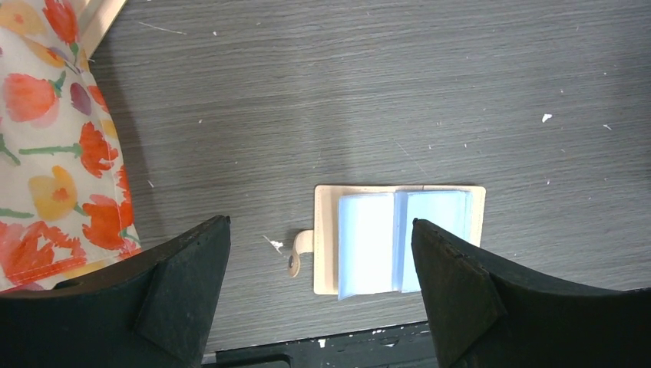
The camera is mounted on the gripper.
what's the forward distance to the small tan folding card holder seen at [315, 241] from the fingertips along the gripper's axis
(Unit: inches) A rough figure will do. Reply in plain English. Along the tool axis, the small tan folding card holder seen at [315, 241] sits beyond the tool tip by 3 inches.
